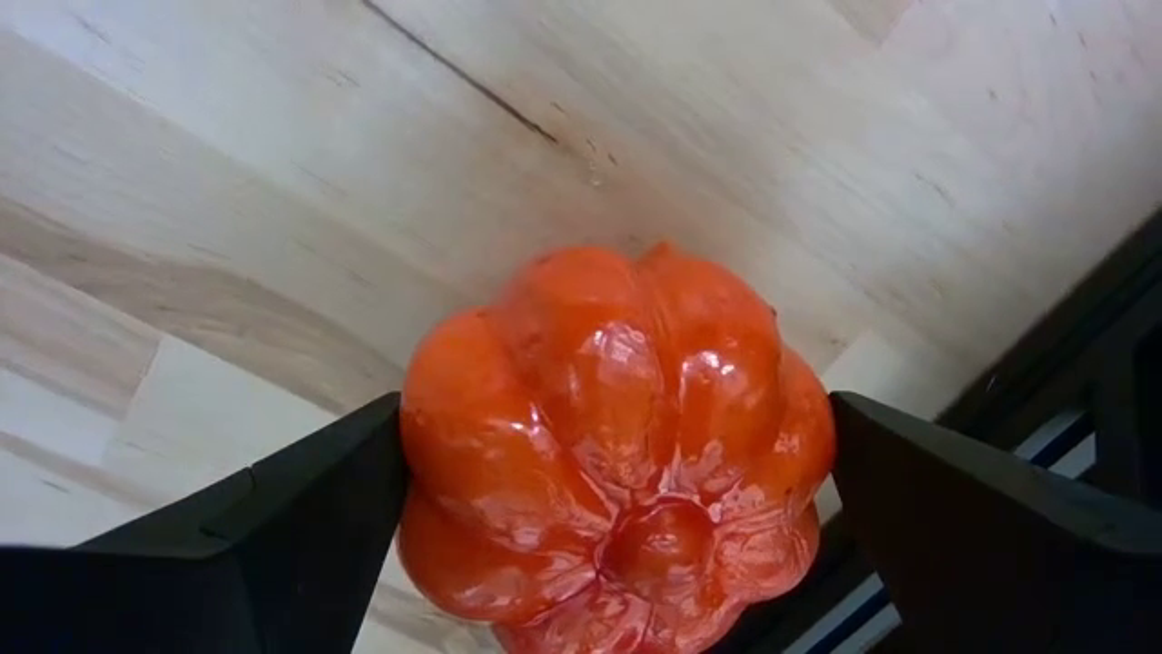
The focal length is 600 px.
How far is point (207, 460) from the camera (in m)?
0.135
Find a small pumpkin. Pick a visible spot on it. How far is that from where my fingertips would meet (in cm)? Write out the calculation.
Where the fingertips would meet: pixel (636, 424), depth ≈ 10.9 cm
Small pumpkin: pixel (614, 416), depth ≈ 8.0 cm
Forward = object depth − fingertip depth = 8.0 − 10.9 = -2.9 cm
Right of the fingertips ≈ -0.6 cm
Down from the fingertips ≈ -0.6 cm
Total distance = √(forward² + right² + down²) = √((-2.9)² + (-0.6)² + (-0.6)²) = 3.0 cm
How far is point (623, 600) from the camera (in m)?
0.090
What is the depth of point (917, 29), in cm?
10.8
